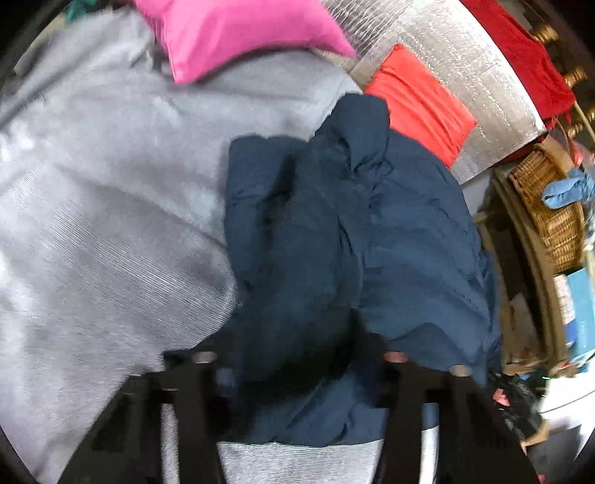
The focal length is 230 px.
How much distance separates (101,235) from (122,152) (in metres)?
0.078

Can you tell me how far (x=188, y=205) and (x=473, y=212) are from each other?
48.11 inches

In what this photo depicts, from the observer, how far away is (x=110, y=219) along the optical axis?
0.376ft

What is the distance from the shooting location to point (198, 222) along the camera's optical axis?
0.151 m

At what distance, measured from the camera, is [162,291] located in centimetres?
12.0

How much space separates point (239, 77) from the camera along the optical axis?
10.45 inches

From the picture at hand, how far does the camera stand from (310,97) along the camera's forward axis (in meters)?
0.308

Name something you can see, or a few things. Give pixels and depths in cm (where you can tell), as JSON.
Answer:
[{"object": "crumpled navy blue garment", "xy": [334, 238]}, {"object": "pink cushion", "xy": [238, 33]}, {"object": "grey blanket", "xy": [93, 231]}, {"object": "silver quilted mat", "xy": [464, 67]}, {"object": "orange-red folded cloth", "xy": [420, 100], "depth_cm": 50.8}, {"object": "wicker basket", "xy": [550, 208]}]

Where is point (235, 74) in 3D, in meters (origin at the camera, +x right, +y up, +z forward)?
(-0.095, 0.281, 0.263)

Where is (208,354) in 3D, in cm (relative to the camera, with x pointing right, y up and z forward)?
(-3.1, -3.5, 7.2)

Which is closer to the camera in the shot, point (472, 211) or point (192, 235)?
point (192, 235)

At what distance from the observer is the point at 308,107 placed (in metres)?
0.309

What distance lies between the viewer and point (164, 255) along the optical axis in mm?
129

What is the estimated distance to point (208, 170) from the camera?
0.569 feet

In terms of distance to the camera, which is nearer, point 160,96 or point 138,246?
point 138,246

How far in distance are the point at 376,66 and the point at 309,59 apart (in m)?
0.450

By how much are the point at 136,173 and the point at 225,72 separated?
0.252 metres

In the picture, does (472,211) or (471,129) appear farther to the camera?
(472,211)
